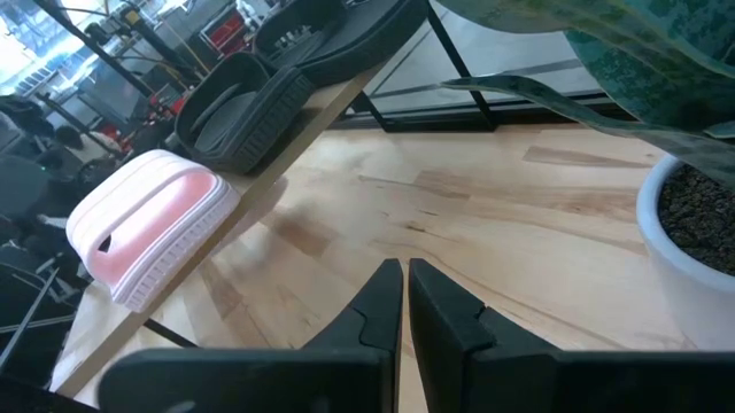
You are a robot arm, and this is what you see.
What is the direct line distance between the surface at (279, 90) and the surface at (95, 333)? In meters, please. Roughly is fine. 0.22m
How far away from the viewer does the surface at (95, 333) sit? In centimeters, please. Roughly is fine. 27cm
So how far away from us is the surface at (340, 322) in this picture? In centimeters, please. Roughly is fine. 7cm
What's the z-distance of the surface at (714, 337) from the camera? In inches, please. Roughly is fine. 6in
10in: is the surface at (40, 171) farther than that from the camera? Yes
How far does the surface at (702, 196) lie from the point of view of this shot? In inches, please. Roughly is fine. 6in
